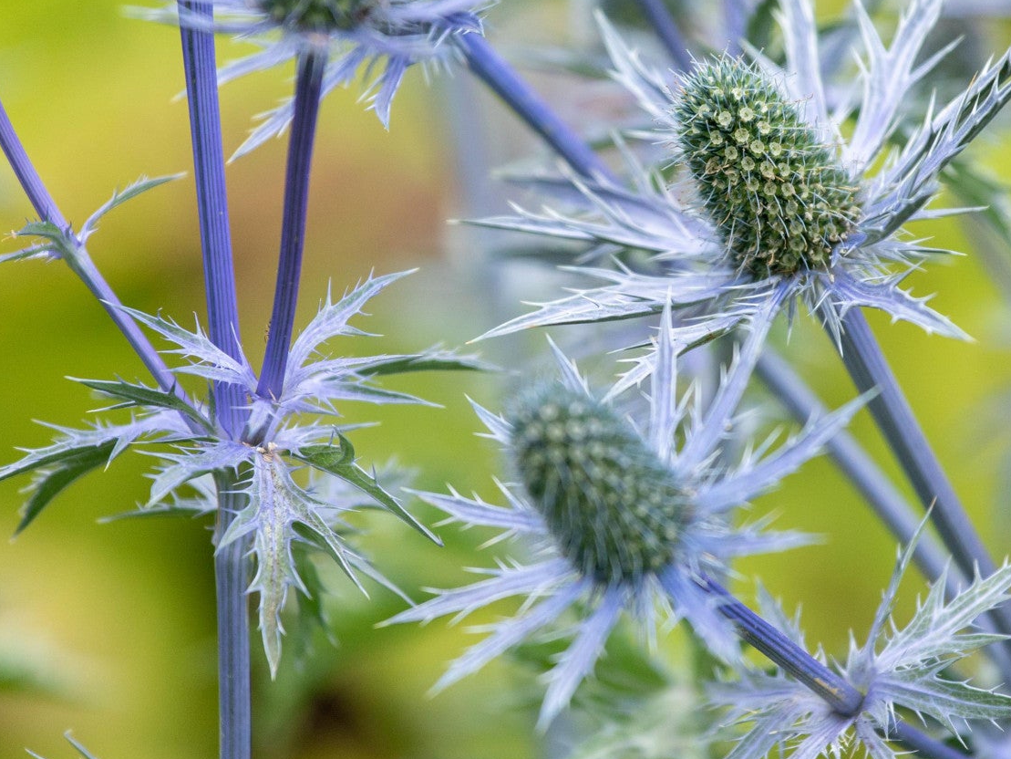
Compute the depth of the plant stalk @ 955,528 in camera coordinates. 170 millimetres
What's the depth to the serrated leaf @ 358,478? 149 millimetres
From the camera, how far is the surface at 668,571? 147 millimetres
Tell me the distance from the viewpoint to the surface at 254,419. 154 millimetres
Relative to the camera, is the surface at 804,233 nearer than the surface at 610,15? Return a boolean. True
